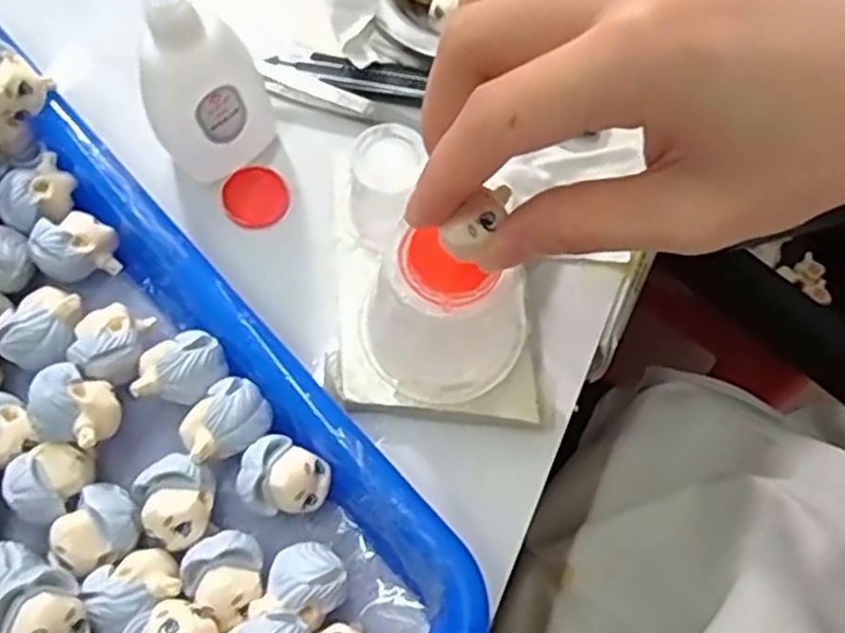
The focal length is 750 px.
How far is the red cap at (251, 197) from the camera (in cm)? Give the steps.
Edge pixels: (220, 197), (290, 197)
True size ≈ 2.8 cm
Size in pixels = 290 − 220 = 70 px
Depth = focal length × true size ÷ size in pixels = 750 × 2.8 ÷ 70 = 30.0 cm
